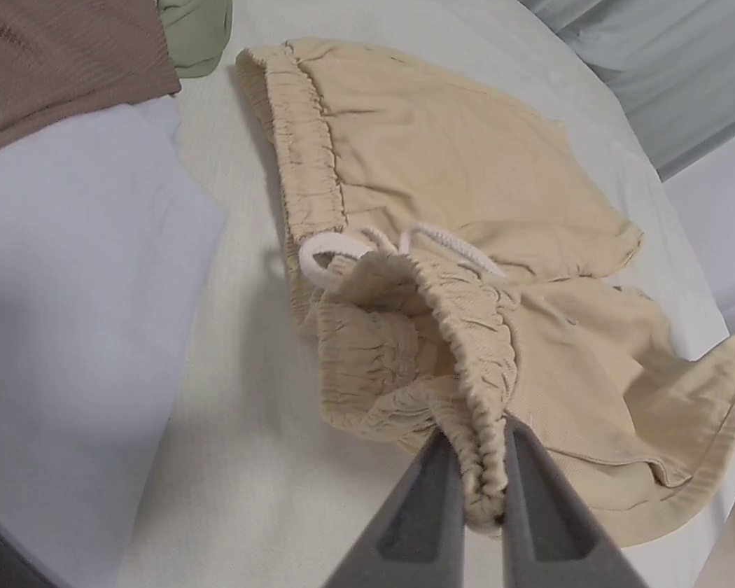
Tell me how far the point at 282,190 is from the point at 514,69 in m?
0.500

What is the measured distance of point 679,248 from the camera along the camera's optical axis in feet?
2.228

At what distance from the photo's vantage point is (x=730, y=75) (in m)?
0.890

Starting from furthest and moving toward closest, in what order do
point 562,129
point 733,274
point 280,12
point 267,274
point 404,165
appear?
point 733,274 > point 562,129 > point 280,12 > point 404,165 > point 267,274

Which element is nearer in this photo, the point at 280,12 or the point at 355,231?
the point at 355,231

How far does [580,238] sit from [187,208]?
0.304m

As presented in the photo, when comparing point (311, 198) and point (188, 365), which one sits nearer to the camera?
point (188, 365)

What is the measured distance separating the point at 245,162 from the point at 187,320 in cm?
8.9

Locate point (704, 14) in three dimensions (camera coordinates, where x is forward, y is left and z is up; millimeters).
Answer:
(702, -1201, 1042)

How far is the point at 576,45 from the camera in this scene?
0.993m

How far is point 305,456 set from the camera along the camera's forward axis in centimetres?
15.1

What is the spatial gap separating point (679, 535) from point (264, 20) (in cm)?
60.2

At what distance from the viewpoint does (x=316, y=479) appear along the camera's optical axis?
14.9cm

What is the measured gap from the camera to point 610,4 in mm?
829

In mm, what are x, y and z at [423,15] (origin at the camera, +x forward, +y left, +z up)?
(365, -49, 339)

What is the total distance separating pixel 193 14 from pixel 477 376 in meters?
0.229

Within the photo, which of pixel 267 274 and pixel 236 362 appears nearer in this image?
pixel 236 362

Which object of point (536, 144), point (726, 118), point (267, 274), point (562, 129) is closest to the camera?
point (267, 274)

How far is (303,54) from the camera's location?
0.195 meters

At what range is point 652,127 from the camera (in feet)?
4.216

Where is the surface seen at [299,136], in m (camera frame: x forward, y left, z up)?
(0.178, 0.038, 0.078)

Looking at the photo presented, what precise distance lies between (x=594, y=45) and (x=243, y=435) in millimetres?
1545

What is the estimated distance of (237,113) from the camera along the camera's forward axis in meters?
0.193
